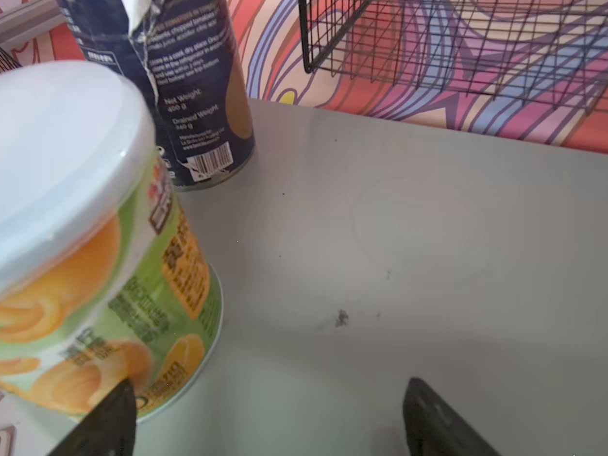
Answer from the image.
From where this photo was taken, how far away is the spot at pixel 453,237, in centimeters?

Roughly 15.1cm.

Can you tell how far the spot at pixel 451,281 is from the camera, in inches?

The spot at pixel 451,281 sits about 5.4in away.

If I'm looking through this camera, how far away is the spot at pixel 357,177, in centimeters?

I'd say 17.7cm.

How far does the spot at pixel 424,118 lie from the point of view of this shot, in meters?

0.408m or so.

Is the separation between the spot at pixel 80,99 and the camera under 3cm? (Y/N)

N

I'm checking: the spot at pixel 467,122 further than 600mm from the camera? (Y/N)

N

